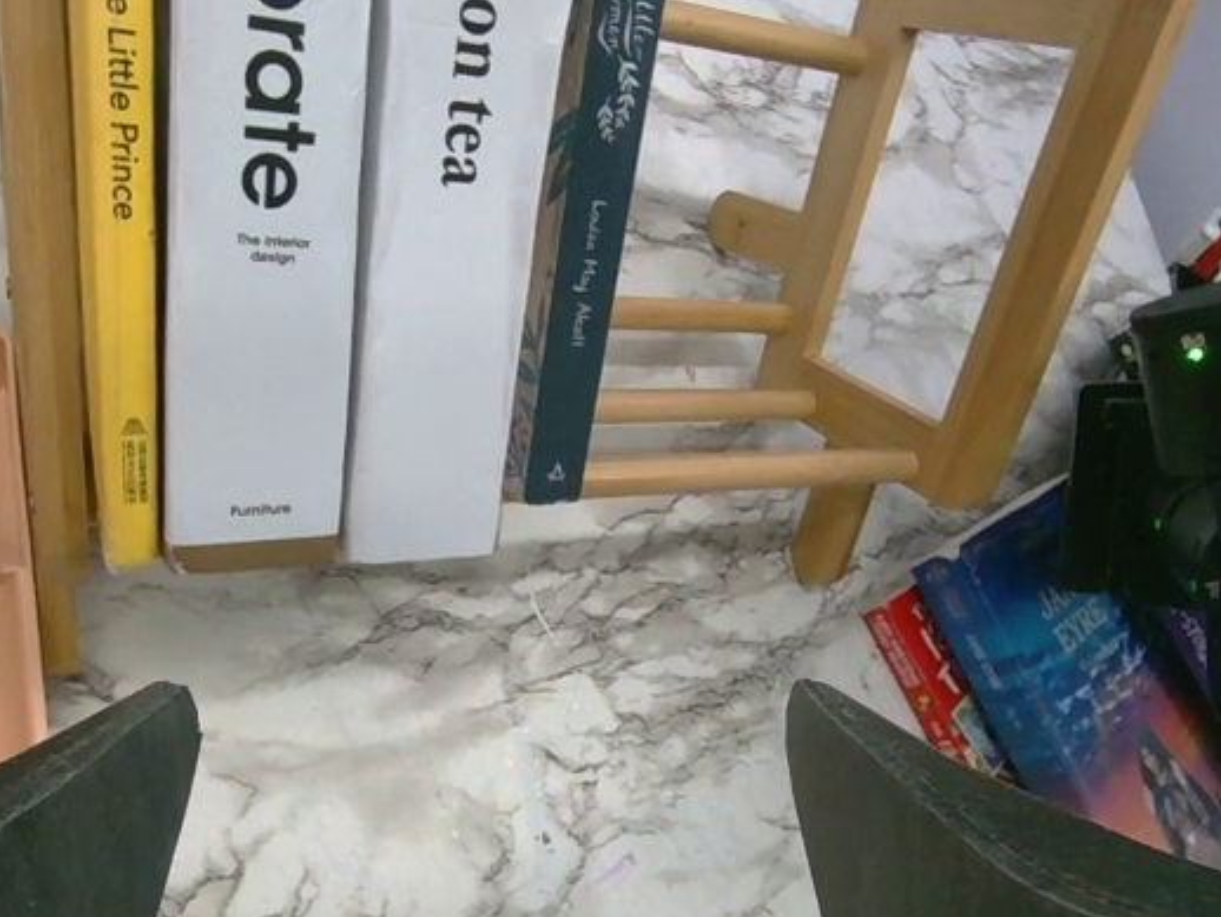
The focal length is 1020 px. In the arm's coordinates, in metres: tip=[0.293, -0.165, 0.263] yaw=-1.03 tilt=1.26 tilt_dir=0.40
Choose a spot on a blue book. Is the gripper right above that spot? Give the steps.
Blue book: at (559, 411)
Going straight down, the gripper lands at: (219, 849)
Error right in the picture ≈ 0.065 m
Error up in the picture ≈ 0.118 m
Picture right, in the arm's axes = (cos(yaw), sin(yaw)) = (cos(-1.03), sin(-1.03)) = (0.515, -0.857)
Picture up, in the arm's axes = (-sin(yaw), cos(yaw)) = (0.857, 0.515)
Move = error right × picture right + error up × picture up = 0.065 × (0.515, -0.857) + 0.118 × (0.857, 0.515) = (0.135, 0.005) m
Target = tip + move = (0.293, -0.165) + (0.135, 0.005) = (0.428, -0.160) m
Length of the move = √(0.135² + 0.005²) = 0.135 m
Lined up (within 0.02 m)? 0.135 ≥ 0.02, so no
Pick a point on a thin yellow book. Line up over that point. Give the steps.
Thin yellow book: at (114, 69)
Going straight down, the gripper lands at: (219, 849)
Error right in the picture ≈ -0.067 m
Error up in the picture ≈ 0.128 m
Picture right, in the arm's axes = (cos(yaw), sin(yaw)) = (cos(-1.03), sin(-1.03)) = (0.515, -0.857)
Picture up, in the arm's axes = (-sin(yaw), cos(yaw)) = (0.857, 0.515)
Move = error right × picture right + error up × picture up = -0.067 × (0.515, -0.857) + 0.128 × (0.857, 0.515) = (0.075, 0.123) m
Target = tip + move = (0.293, -0.165) + (0.075, 0.123) = (0.368, -0.042) m
Length of the move = √(0.075² + 0.123²) = 0.144 m
Lined up before the move (within 0.02 m)? 0.144 ≥ 0.02, so no
